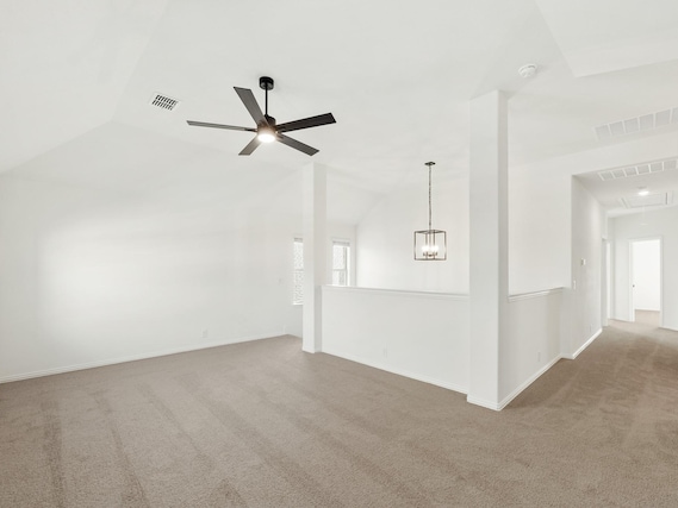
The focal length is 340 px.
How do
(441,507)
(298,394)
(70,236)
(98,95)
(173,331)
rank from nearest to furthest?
(441,507) → (98,95) → (298,394) → (70,236) → (173,331)

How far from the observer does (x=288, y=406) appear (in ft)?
11.1

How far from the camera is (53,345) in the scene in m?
4.43

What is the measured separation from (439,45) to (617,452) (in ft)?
10.9

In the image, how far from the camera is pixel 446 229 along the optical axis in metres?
6.65

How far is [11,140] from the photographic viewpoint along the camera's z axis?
10.6 feet

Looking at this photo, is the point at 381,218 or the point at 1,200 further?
the point at 381,218

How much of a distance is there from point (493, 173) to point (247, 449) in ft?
10.7

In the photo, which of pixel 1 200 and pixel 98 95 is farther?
pixel 1 200

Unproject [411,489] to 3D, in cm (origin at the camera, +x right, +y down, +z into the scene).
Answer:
(45, 148, 215)

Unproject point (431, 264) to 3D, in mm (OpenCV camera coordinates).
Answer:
(1860, 215, 6906)

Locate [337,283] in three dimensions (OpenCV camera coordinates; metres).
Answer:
(-0.03, 0.73, 8.39)

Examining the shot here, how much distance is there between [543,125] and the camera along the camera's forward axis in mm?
4059

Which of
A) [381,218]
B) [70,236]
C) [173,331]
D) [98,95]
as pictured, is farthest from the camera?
[381,218]

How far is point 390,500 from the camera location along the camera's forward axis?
2054 millimetres

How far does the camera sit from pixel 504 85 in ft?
10.6

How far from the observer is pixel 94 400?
11.7ft

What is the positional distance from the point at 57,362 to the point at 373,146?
5.13 m

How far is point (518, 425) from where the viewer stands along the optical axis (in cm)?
299

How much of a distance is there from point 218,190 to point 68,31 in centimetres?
364

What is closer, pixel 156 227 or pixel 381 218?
pixel 156 227

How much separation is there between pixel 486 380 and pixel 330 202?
191 inches

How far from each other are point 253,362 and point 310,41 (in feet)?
13.3
